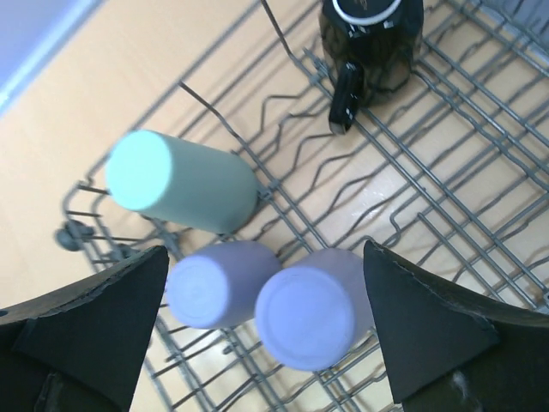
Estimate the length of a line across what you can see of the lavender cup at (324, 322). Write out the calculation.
True size ~ 5.8 cm
Opposite edges: (292, 265), (343, 356)
Apparent size = sqrt((343 - 292)**2 + (356 - 265)**2) = 104 px
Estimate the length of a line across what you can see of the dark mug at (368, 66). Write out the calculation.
True size ~ 6.8 cm
Opposite edges: (328, 66), (412, 66)
Apparent size = 412 - 328 = 84 px
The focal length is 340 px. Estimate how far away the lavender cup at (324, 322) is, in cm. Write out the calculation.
Depth = focal length * true size / apparent size = 340 * 5.8 / 104 = 19.0 cm
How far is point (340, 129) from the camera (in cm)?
29.7
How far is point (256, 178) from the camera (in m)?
0.362
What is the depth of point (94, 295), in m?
0.094
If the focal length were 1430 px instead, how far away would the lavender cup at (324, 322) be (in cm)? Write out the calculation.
Depth = focal length * true size / apparent size = 1430 * 5.8 / 104 = 79.8 cm
